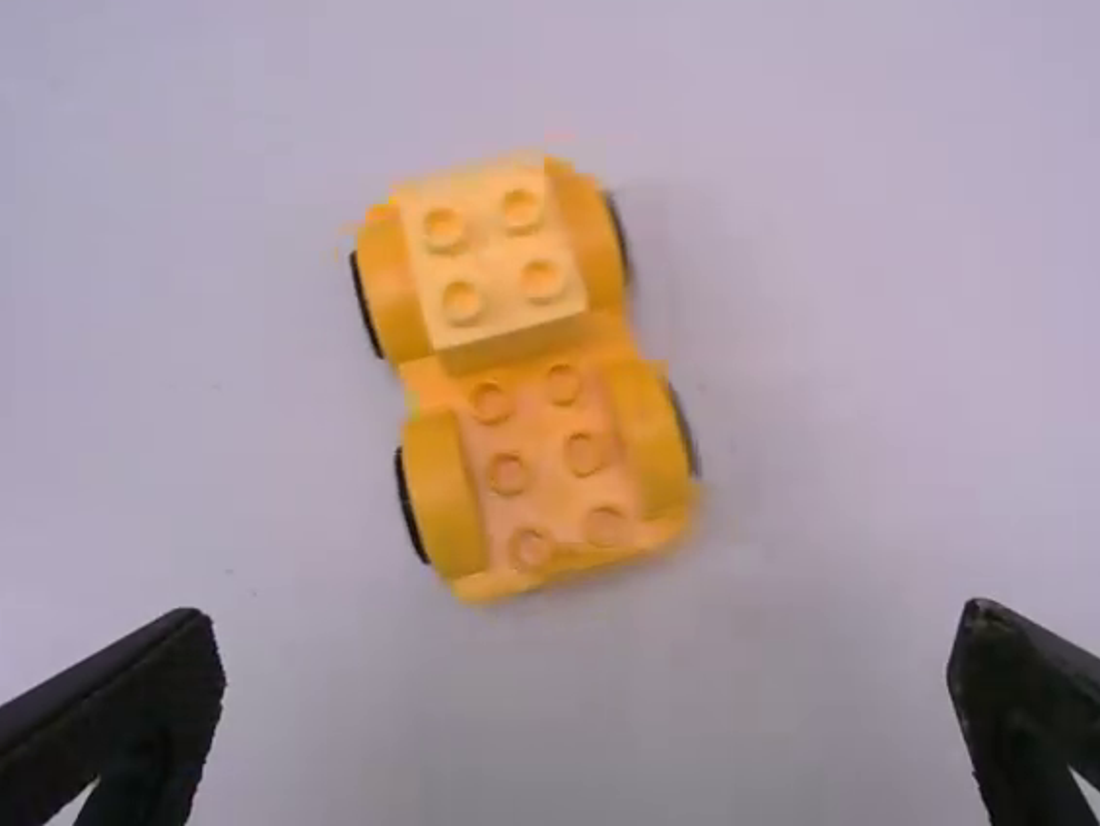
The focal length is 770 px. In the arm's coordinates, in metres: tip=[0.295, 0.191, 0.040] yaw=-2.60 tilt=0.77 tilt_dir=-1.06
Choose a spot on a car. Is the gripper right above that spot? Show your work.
Car: at (537, 455)
Spot straight below the gripper: (574, 634)
Gap right in the picture: about -0.008 m
Gap up in the picture: about 0.036 m
Picture right, in the arm's axes = (cos(yaw), sin(yaw)) = (cos(-2.60), sin(-2.60)) = (-0.857, -0.516)
Picture up, in the arm's axes = (-sin(yaw), cos(yaw)) = (0.516, -0.857)
Move = gap right * picture right + gap up * picture up = -0.008 * (-0.857, -0.516) + 0.036 * (0.516, -0.857) = (0.025, -0.027) m
Goal = tip + move = (0.295, 0.191) + (0.025, -0.027) = (0.320, 0.164) m
Distance to move = sqrt(0.025^2 + (-0.027)^2) = 0.037 m
Lined up (within 0.02 m)? 0.037 >= 0.02, so no
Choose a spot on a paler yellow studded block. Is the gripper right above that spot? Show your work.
Paler yellow studded block: at (492, 253)
Spot straight below the gripper: (574, 634)
Gap right in the picture: about -0.017 m
Gap up in the picture: about 0.073 m
Picture right, in the arm's axes = (cos(yaw), sin(yaw)) = (cos(-2.60), sin(-2.60)) = (-0.857, -0.516)
Picture up, in the arm's axes = (-sin(yaw), cos(yaw)) = (0.516, -0.857)
Move = gap right * picture right + gap up * picture up = -0.017 * (-0.857, -0.516) + 0.073 * (0.516, -0.857) = (0.052, -0.054) m
Goal = tip + move = (0.295, 0.191) + (0.052, -0.054) = (0.347, 0.137) m
Distance to move = sqrt(0.052^2 + (-0.054)^2) = 0.075 m
Lined up (within 0.02 m)? 0.075 >= 0.02, so no
